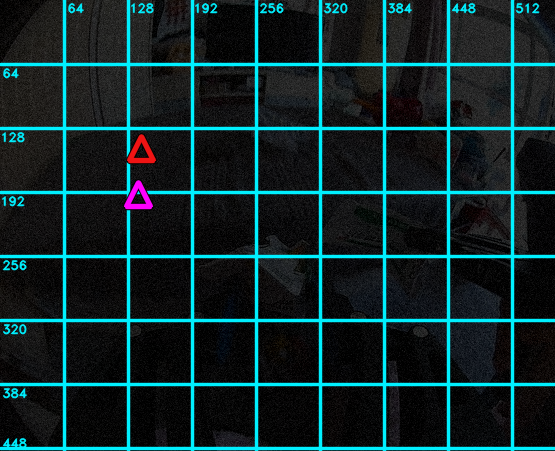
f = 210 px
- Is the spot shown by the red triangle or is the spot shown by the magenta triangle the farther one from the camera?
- The spot shown by the red triangle.
